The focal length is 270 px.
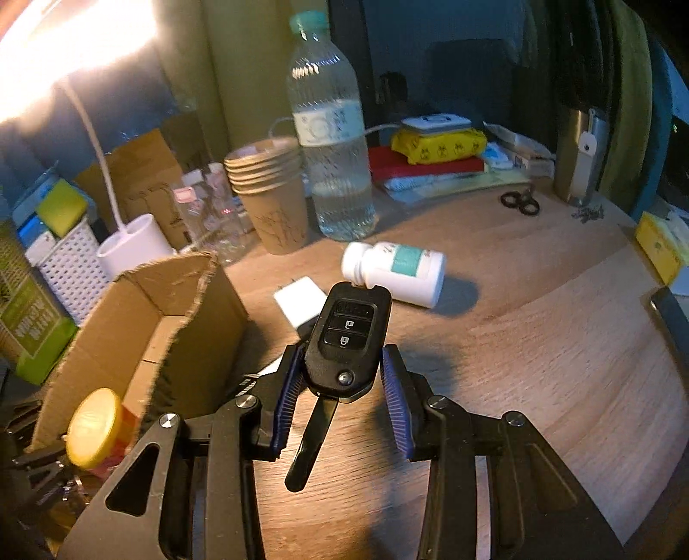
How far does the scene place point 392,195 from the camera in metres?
0.339

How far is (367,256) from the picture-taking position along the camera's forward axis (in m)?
0.197

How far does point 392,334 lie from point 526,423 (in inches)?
5.10

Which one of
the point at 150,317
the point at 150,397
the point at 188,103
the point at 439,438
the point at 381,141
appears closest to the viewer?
the point at 439,438

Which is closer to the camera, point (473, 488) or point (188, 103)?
point (473, 488)

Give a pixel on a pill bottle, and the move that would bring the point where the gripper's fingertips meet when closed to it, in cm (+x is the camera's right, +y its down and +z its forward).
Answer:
(396,274), offset (3.8, -4.2, 5.2)

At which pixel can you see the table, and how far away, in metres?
(538, 345), 0.153 metres

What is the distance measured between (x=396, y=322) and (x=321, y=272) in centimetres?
9.0

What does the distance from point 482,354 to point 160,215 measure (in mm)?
375

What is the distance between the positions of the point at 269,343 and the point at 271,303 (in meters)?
0.044

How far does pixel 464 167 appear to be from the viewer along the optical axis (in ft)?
1.084

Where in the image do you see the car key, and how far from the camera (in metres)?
(347,340), 0.115 metres

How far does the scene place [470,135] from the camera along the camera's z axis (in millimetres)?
304

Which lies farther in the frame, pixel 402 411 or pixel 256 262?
pixel 256 262

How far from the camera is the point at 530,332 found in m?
0.163

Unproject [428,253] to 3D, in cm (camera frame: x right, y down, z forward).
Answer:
(6.3, -2.0, 18.1)

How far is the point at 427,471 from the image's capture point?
4.47 inches

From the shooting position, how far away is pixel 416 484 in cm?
10.9

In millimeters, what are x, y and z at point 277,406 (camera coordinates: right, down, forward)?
(-20, 40, 76)

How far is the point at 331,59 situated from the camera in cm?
16.0
